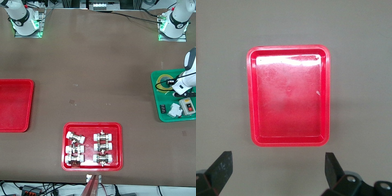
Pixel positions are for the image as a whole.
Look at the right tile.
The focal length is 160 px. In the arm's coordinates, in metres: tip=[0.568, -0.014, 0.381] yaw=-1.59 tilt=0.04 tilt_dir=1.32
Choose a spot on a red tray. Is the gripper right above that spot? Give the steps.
Red tray: pixel (289, 98)
Spot straight below the gripper: (291, 104)
Error right in the picture: about -0.004 m
Error up in the picture: about 0.020 m
Picture right, in the arm's axes = (cos(yaw), sin(yaw)) = (cos(-1.59), sin(-1.59)) = (-0.019, -1.000)
Picture up, in the arm's axes = (-sin(yaw), cos(yaw)) = (1.000, -0.019)
Move = error right * picture right + error up * picture up = -0.004 * (-0.019, -1.000) + 0.020 * (1.000, -0.019) = (0.020, 0.004) m
Target = tip + move = (0.568, -0.014) + (0.020, 0.004) = (0.588, -0.010) m
Distance to move = sqrt(0.020^2 + 0.004^2) = 0.02040 m
Lined up (within 0.02 m)? 0.02040 >= 0.02, so no
